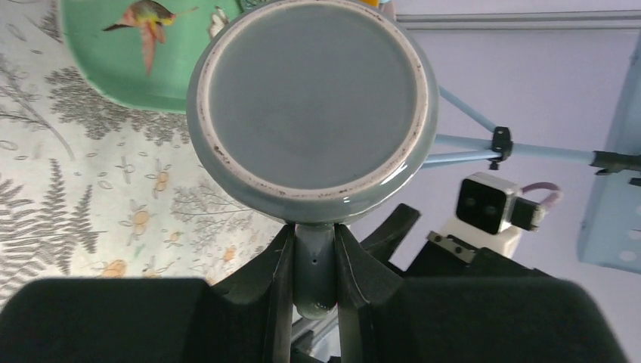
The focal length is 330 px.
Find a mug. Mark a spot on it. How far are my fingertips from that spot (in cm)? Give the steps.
Where the fingertips would meet: pixel (317, 226), depth: about 14.9 cm
Mug: pixel (312, 94), depth: about 11.6 cm
Ahead = object depth - fingertip depth = 11.6 - 14.9 = -3.3 cm
Right of the fingertips: about -0.1 cm
Down from the fingertips: about -5.1 cm
Straight-line distance = sqrt(ahead^2 + right^2 + down^2) = sqrt((-3.3)^2 + (-0.1)^2 + (-5.1)^2) = 6.1 cm
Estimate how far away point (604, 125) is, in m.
0.650
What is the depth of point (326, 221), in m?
0.116
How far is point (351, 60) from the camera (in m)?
0.118
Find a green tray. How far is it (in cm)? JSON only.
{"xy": [105, 51], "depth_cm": 20.7}
